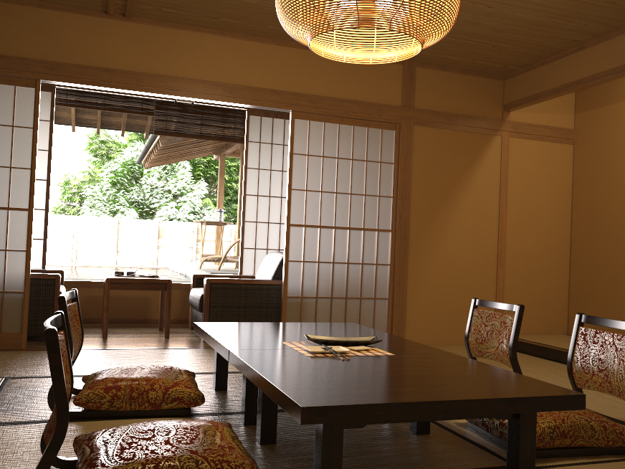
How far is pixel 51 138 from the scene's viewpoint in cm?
618

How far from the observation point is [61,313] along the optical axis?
2.21 metres

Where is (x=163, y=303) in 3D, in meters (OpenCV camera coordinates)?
(-1.37, 0.64, 5.86)

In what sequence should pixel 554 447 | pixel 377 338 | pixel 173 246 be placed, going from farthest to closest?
pixel 173 246 → pixel 377 338 → pixel 554 447

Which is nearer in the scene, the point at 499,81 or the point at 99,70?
the point at 99,70

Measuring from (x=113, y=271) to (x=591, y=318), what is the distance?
822 centimetres

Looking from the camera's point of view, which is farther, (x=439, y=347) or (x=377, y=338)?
(x=439, y=347)

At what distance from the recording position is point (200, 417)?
9.67 feet

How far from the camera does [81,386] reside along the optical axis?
3467 millimetres

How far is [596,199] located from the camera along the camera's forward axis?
19.1ft

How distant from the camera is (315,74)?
208 inches

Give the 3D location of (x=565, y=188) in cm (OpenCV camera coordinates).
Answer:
(244, -45, 611)

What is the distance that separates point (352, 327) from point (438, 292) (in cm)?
212

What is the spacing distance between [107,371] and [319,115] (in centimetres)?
294

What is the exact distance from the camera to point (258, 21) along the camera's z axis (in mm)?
4801

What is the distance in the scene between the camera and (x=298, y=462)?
7.78 ft

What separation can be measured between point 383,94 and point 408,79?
276 mm

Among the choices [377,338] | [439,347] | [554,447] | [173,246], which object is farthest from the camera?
[173,246]

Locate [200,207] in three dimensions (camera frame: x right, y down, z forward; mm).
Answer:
(-3281, -786, 18650)

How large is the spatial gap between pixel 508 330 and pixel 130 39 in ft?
11.2

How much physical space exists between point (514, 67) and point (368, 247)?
13.2 feet

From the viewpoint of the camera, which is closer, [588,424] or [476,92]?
[588,424]

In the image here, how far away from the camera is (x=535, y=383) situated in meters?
2.25
